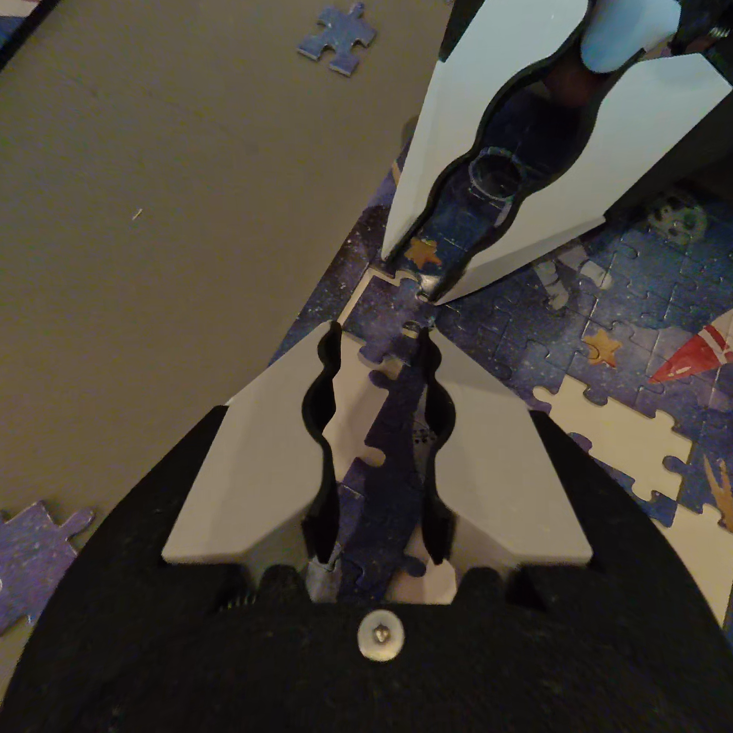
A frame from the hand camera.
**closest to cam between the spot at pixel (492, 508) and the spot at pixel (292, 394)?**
The spot at pixel (492, 508).

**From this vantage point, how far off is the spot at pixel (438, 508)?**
7.3cm.

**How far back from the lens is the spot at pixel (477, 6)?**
10.8cm.

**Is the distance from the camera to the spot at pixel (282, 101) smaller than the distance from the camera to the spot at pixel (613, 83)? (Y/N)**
N.

